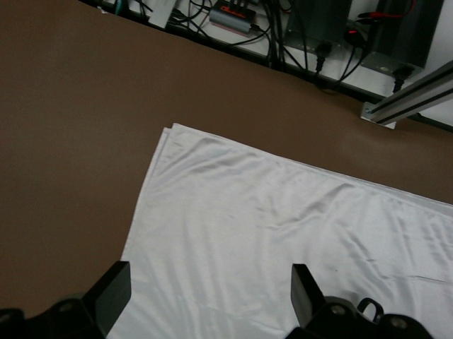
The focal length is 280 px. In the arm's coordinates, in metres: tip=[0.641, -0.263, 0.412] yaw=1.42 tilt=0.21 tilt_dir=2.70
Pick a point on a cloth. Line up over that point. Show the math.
Cloth: at (230, 212)
Spot straight below the gripper: (213, 224)
Error right in the picture ≈ 0.036 m
Error up in the picture ≈ 0.024 m
Picture right, in the arm's axes = (cos(yaw), sin(yaw)) = (cos(1.42), sin(1.42)) = (0.150, 0.989)
Picture up, in the arm's axes = (-sin(yaw), cos(yaw)) = (-0.989, 0.150)
Move = error right × picture right + error up × picture up = 0.036 × (0.150, 0.989) + 0.024 × (-0.989, 0.150) = (-0.018, 0.039) m
New position = tip + move = (0.641, -0.263) + (-0.018, 0.039) = (0.623, -0.224) m
Length of the move = √((-0.018)² + 0.039²) = 0.043 m
Lined up to begin with (within 0.02 m)? 0.043 ≥ 0.02, so no
